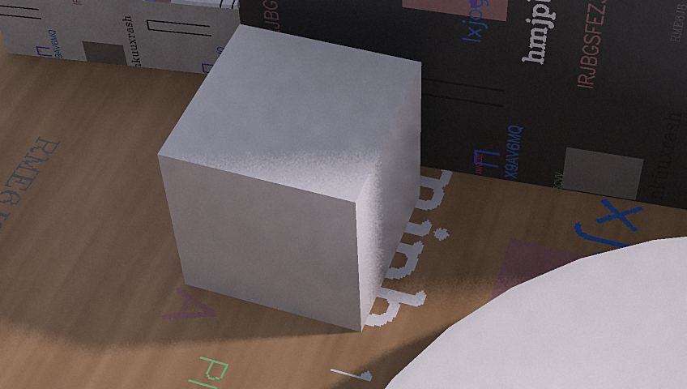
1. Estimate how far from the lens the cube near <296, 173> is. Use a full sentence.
Along the camera's viewing axis, the cube near <296, 173> is 28.8 centimetres out.
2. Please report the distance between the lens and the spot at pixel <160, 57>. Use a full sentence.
The spot at pixel <160, 57> is at a depth of 38.5 centimetres.
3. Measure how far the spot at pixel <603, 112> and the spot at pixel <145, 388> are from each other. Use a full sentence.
The spot at pixel <145, 388> lies at a distance from the spot at pixel <603, 112> of about 13.8 centimetres.
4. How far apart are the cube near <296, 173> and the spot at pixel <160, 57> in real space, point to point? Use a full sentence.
As the crow flies, the cube near <296, 173> to the spot at pixel <160, 57> is 11.4 centimetres.
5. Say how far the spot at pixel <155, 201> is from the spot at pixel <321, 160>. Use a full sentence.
The direct distance between the spot at pixel <155, 201> and the spot at pixel <321, 160> works out to 7.9 centimetres.
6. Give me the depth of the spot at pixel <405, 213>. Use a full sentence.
From where the picture was taken, the spot at pixel <405, 213> is about 33.7 centimetres away.
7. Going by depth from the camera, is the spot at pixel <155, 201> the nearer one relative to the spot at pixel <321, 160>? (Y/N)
N.
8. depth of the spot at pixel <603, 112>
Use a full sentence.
Relative to the camera, the spot at pixel <603, 112> sits at a depth of 32.3 centimetres.
